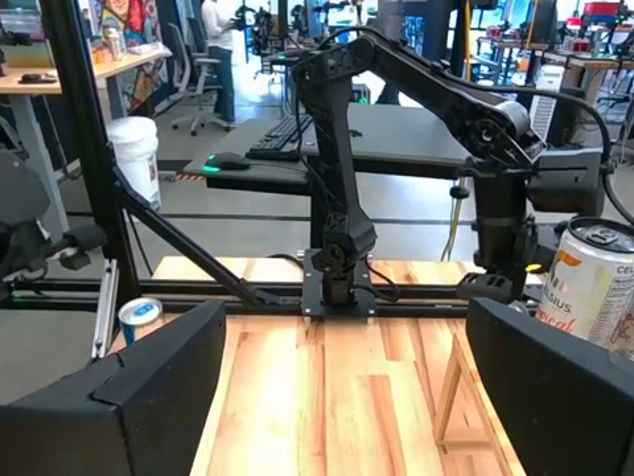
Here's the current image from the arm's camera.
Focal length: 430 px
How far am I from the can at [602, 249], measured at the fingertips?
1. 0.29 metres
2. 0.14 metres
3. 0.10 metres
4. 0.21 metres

1

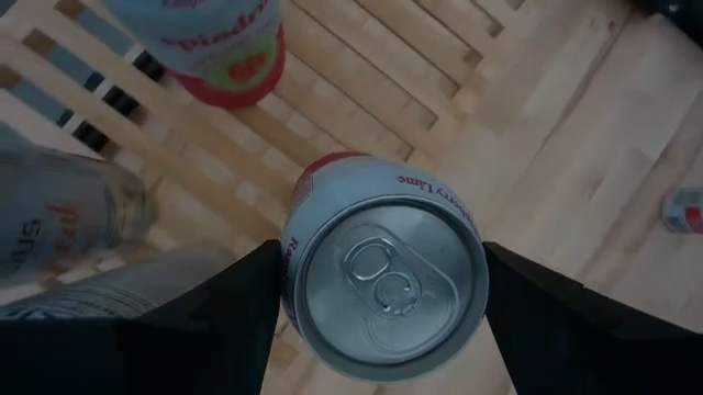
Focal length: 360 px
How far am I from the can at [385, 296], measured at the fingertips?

0.02 metres

